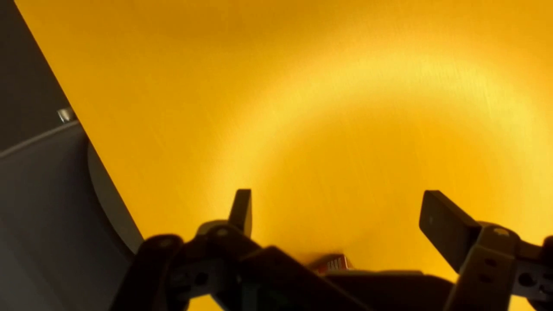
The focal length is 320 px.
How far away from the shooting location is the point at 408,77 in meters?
0.478

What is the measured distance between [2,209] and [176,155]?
315 millimetres

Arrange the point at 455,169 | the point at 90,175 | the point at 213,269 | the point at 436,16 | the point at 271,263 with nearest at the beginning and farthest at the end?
the point at 271,263, the point at 213,269, the point at 436,16, the point at 455,169, the point at 90,175

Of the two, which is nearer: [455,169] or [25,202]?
[455,169]

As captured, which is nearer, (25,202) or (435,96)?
(435,96)

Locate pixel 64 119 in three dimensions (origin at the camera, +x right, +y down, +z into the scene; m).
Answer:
(-0.381, -0.068, 0.565)

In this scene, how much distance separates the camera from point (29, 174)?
1.960 ft

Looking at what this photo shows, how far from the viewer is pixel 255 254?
96 mm

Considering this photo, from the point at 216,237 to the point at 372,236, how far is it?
541 mm

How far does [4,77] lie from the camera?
54.2 centimetres

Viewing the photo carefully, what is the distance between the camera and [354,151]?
0.534 meters

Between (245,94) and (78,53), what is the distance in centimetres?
27.6

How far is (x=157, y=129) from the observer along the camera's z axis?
0.553m

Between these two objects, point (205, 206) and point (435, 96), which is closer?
point (435, 96)

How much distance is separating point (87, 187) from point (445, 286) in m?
0.791

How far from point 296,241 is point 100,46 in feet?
1.579

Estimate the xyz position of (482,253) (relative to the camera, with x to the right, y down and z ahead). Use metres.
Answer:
(0.062, 0.029, 0.096)

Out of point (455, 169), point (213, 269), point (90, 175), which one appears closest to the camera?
point (213, 269)

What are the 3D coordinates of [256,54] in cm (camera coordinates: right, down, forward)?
(-3.3, -15.8, 48.5)

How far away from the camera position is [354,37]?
463 mm

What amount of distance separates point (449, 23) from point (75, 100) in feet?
1.973

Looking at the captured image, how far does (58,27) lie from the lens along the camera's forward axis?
0.496m

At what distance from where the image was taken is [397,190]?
1.823ft
